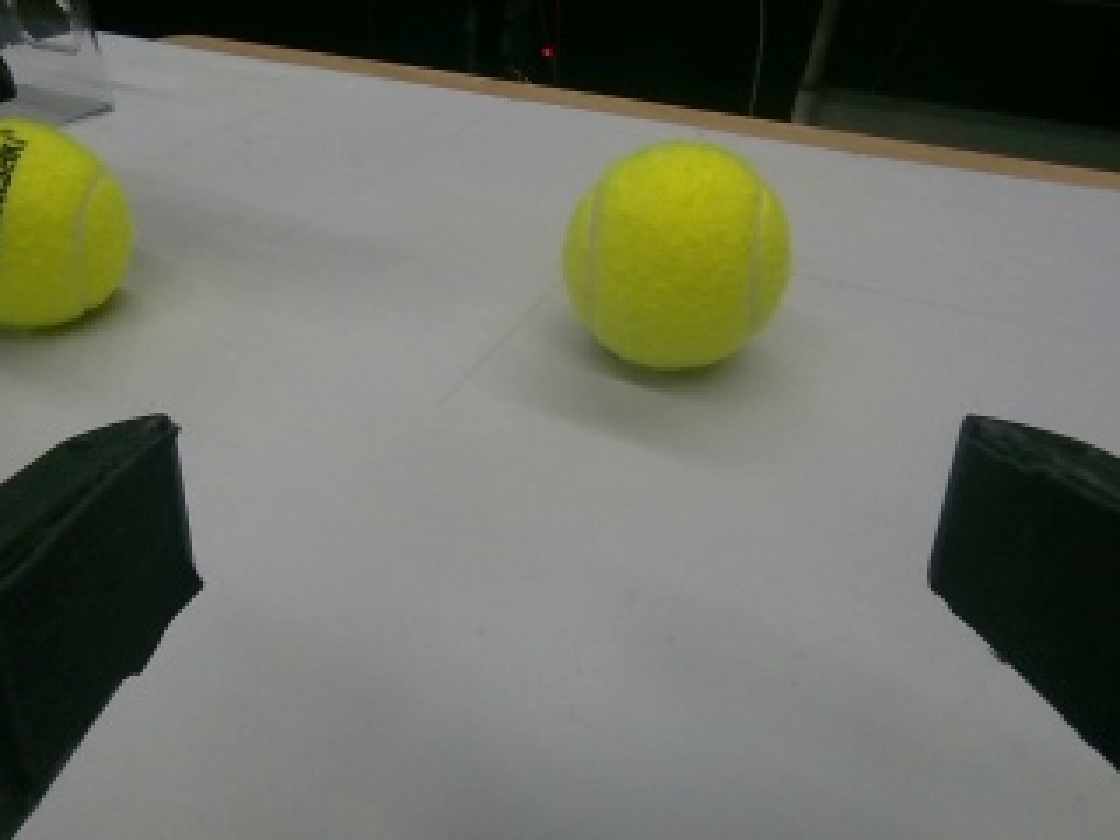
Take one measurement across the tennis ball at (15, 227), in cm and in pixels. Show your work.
Physical span ≈ 6.4 cm
Opposite edges: (15, 117), (15, 327)
Span in pixels = 327 − 117 = 210 px
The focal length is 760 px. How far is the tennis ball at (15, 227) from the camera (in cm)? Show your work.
Depth = focal length × physical span ÷ span in pixels = 760 × 6.4 ÷ 210 = 23.2 cm
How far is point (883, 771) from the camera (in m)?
0.140
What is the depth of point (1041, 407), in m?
0.227
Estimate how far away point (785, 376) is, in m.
0.239
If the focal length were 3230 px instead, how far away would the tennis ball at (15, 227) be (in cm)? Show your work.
Depth = focal length × physical span ÷ span in pixels = 3230 × 6.4 ÷ 210 = 98.4 cm
